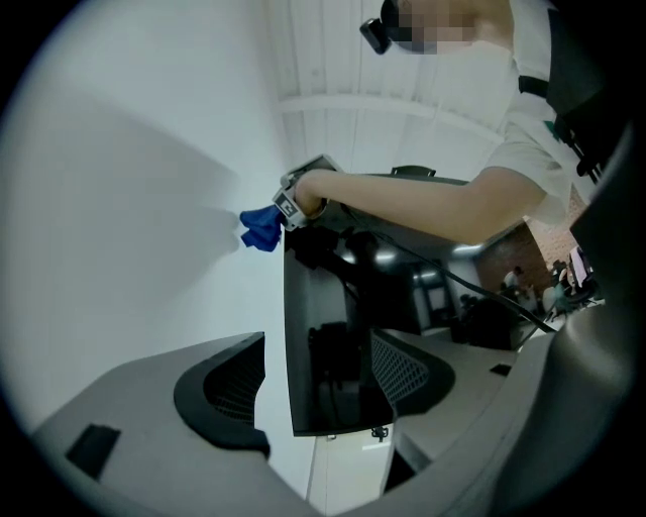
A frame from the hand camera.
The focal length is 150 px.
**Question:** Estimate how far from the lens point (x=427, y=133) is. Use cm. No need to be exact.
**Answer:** 131

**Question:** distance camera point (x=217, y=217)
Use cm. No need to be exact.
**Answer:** 30

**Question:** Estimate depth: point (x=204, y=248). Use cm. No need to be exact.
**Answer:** 25

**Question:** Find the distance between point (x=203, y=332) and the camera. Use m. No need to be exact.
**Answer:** 0.21

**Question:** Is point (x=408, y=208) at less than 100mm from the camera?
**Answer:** No.

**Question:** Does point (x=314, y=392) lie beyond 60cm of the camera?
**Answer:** No.

